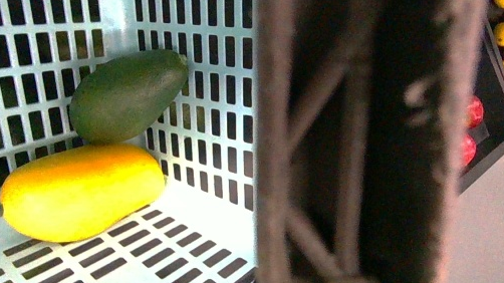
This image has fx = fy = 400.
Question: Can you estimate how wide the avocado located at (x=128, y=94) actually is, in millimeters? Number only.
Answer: 53

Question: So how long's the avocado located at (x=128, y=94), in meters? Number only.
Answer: 0.088

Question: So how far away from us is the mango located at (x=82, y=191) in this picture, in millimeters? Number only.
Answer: 263

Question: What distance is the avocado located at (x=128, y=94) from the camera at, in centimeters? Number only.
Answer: 27.0

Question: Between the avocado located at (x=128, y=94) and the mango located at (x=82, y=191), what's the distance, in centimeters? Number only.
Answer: 7.0

